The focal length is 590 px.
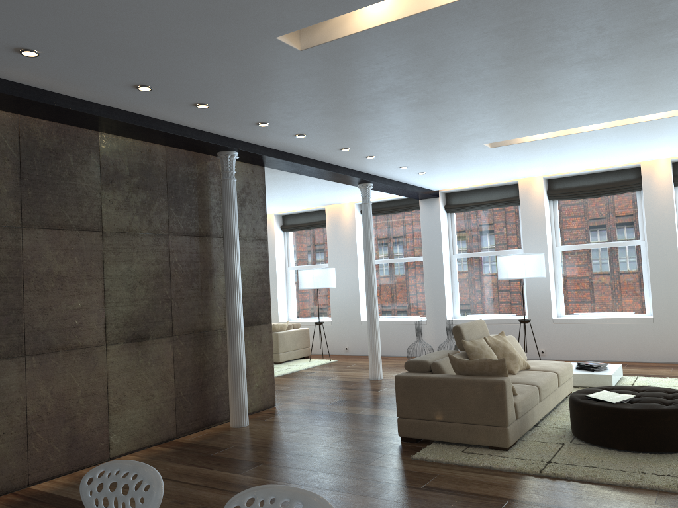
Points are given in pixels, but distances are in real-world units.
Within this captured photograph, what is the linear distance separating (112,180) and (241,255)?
1803 mm

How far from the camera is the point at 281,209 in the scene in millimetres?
11908

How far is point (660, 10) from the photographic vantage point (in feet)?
11.8

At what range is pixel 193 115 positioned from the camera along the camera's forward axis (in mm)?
5224

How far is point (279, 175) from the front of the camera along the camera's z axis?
27.2 feet

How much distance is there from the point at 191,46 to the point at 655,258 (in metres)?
7.69

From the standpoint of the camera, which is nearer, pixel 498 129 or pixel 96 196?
pixel 96 196

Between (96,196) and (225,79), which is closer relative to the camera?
(225,79)

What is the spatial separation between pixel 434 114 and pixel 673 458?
11.4ft

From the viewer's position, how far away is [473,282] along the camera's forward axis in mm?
10620

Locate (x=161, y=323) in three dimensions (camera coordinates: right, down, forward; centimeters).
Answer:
(-172, 67, 569)

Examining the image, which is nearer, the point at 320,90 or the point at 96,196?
the point at 320,90

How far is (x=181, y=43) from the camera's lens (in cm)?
371

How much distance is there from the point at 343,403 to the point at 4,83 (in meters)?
4.78

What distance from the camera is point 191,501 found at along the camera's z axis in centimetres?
401

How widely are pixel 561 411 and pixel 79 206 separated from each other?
5.01 meters

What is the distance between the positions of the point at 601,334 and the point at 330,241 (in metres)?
5.30

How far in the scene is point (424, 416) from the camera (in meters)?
5.08

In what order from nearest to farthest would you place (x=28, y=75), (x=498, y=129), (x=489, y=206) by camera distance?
(x=28, y=75), (x=498, y=129), (x=489, y=206)

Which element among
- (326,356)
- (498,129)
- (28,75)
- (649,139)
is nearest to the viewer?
(28,75)

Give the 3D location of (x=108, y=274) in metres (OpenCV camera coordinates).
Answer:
(-2.05, 0.18, 5.23)

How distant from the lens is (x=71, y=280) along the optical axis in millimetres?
4927

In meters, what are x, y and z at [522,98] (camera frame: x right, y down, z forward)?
(1.64, -1.39, 5.24)
